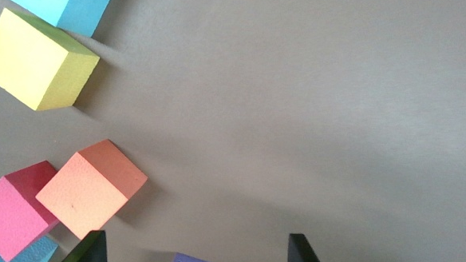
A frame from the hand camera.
### To check whether a tray fits between them, you run a ruler from the salmon-orange block at <91, 186> toward the red block at <7, 212>. Which way in the picture does it point, right or left?
left

### Suppose a bug flipped the camera feed horizontally. Would the salmon-orange block at <91, 186> then show up to the right or left of the red block at <7, 212>?
left

